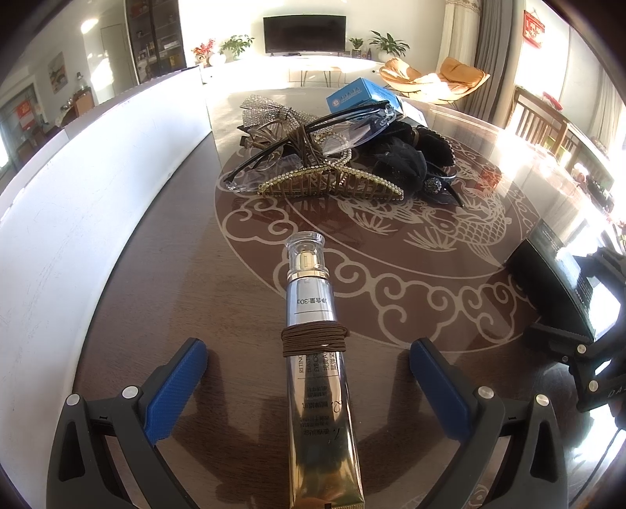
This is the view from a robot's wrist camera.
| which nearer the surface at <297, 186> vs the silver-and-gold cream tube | silver-and-gold cream tube |
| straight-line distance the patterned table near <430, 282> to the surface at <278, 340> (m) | 0.098 |
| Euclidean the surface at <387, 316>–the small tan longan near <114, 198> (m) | No small tan longan visible. |
